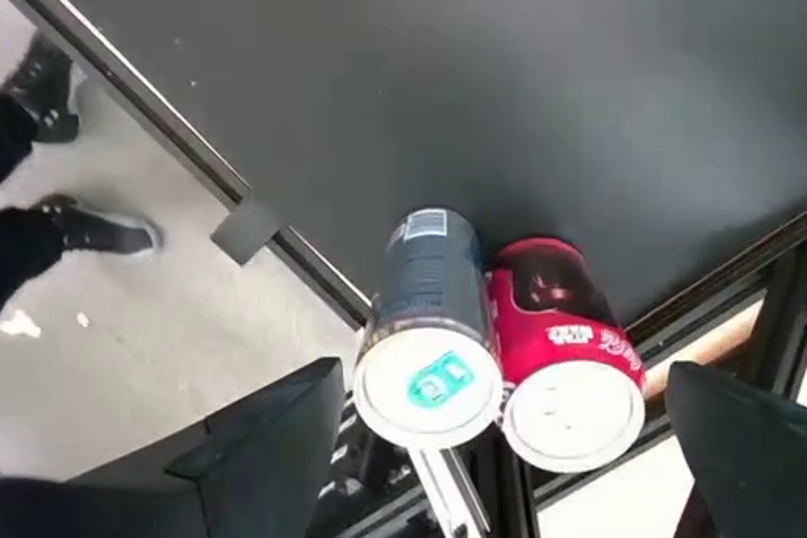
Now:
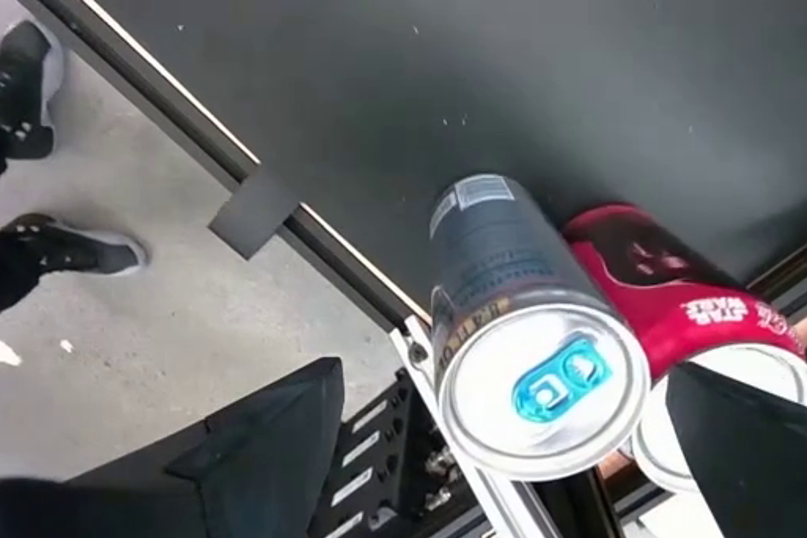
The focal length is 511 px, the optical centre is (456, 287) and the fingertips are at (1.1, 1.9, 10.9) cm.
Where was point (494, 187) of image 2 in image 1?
[435, 223]
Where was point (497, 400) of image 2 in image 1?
[397, 389]
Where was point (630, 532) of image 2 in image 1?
[546, 515]
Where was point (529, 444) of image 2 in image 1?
[419, 423]
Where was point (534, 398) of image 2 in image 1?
[421, 391]
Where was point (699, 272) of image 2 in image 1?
[574, 303]
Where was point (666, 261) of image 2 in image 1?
[552, 292]
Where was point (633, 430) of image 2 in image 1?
[496, 419]
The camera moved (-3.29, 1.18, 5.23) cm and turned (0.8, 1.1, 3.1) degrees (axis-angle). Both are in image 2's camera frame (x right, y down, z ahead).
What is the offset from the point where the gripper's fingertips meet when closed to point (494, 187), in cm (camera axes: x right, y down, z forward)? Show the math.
In image 1: (435, 223)
Lens distortion: small
Corrected for the turn = (435, 223) rotated by (-0.8, -1.1, -3.1) degrees = (422, 232)
Parallax in x = 422 - 494 = -72 px
Pixels from centre = 422 - 456 = -34 px
Depth = (focal length * move right - pixels from centre * move ahead) / parallax = (511 * (-3.29) - (-34) * 5.23) / (-72) = (-1681.19 - (-177.82)) / (-72) = -1503.37 / (-72) = 20.9 cm
Right of the camera = (x - centre x) * depth / focal length = (494 - 456) * 20.9 / 511 = 1.6 cm
Down from the camera = (y - centre y) * depth / focal length = (187 - 287) * 20.9 / 511 = -4.1 cm
Offset = (right, down, depth) - fingertips = (1.6, -4.1, 20.9) - (1.1, 1.9, 10.9) = (0.5, -6.0, 10.0) cm
Between the fingers? no
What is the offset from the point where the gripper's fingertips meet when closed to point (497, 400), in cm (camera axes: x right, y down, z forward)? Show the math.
In image 1: (397, 389)
Lens distortion: small
Corrected for the turn = (397, 389) rotated by (-0.8, -1.1, -3.1) degrees = (393, 400)
Parallax in x = 393 - 497 = -104 px
Pixels from centre = 393 - 456 = -63 px
Depth = (focal length * move right - pixels from centre * move ahead) / parallax = (511 * (-3.29) - (-63) * 5.23) / (-104) = (-1681.19 - (-329.49)) / (-104) = -1351.7 / (-104) = 13.0 cm
Right of the camera = (x - centre x) * depth / focal length = (497 - 456) * 13.0 / 511 = 1.0 cm
Down from the camera = (y - centre y) * depth / focal length = (400 - 287) * 13.0 / 511 = 2.9 cm
Offset = (right, down, depth) - fingertips = (1.0, 2.9, 13.0) - (1.1, 1.9, 10.9) = (-0.1, 1.0, 2.1) cm
Between the fingers? no
